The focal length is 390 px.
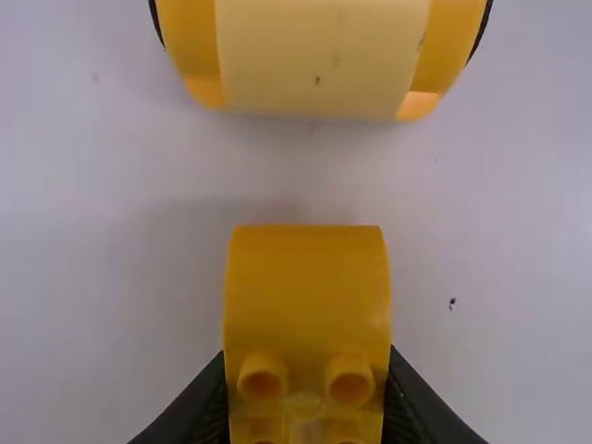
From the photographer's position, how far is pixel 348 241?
0.267ft

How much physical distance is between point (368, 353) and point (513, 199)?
0.060 metres

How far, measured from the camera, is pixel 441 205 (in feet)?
0.330

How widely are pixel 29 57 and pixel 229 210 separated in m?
0.060

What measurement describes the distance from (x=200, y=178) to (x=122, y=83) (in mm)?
29

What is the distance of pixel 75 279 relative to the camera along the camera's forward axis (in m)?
0.105

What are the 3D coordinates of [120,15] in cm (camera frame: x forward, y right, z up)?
(9.3, -4.2, 4.9)

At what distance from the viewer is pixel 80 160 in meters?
0.099

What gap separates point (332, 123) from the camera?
0.318 feet

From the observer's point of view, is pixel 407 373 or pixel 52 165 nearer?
pixel 407 373

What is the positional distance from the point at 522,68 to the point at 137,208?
10.3 centimetres

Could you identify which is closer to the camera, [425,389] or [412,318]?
[425,389]

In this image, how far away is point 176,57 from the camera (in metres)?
0.073

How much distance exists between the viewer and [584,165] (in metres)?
0.098

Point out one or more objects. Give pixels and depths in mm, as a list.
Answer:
- small yellow block (306, 293): 74 mm

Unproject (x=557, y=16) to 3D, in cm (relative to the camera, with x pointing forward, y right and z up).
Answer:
(9.2, 6.3, 5.0)

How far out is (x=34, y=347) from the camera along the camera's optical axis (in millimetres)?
109
